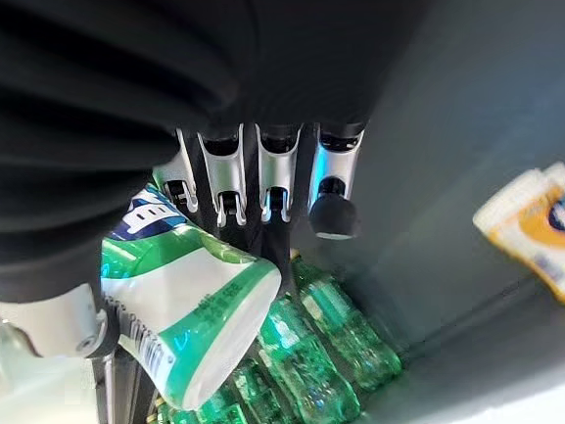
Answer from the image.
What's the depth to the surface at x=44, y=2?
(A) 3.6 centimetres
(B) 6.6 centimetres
(A) 3.6 centimetres
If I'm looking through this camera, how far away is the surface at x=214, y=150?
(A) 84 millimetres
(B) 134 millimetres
(B) 134 millimetres
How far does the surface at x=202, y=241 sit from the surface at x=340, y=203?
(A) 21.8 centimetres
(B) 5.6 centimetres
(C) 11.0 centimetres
(B) 5.6 centimetres
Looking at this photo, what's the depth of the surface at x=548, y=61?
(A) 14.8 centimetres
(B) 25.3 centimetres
(B) 25.3 centimetres
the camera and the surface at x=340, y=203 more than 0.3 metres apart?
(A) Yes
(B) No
(B) No
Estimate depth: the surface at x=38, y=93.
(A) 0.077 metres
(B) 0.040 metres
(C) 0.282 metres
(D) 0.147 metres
(B) 0.040 metres
